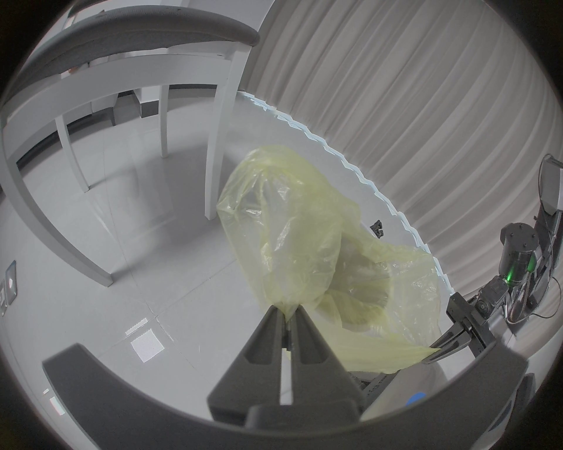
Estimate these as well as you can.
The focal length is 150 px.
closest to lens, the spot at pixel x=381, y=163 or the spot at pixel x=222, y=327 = the spot at pixel x=222, y=327
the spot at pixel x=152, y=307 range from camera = 24.6 centimeters
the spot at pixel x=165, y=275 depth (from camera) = 29.6 centimeters
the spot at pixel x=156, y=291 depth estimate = 26.8 centimeters
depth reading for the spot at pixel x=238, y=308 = 33.0 centimeters
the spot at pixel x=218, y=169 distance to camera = 30.3 centimeters
